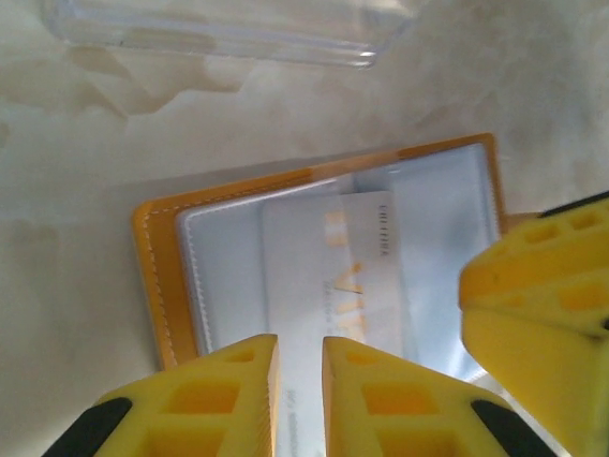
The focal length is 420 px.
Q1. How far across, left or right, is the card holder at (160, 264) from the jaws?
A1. Around 1.5 inches to the left.

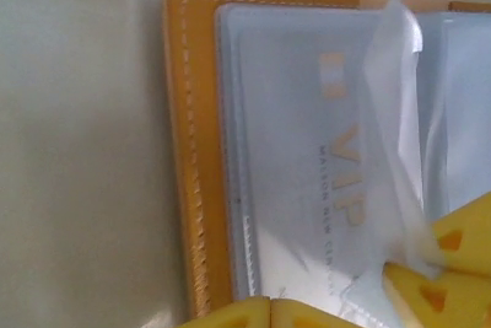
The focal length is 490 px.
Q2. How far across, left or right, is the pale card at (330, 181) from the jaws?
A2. Around 0.6 inches to the right.

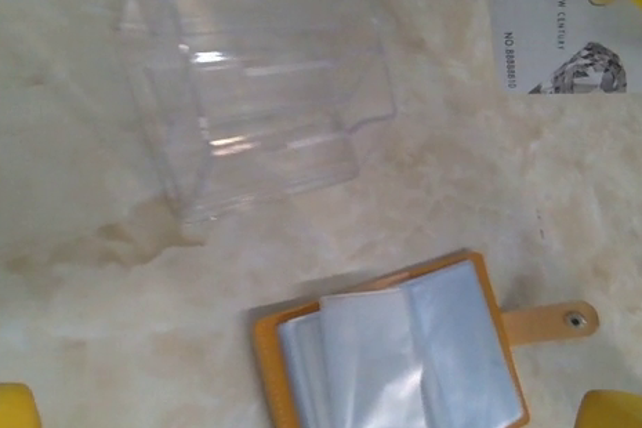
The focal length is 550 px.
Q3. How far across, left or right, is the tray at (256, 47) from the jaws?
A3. Around 1.0 inches to the left.

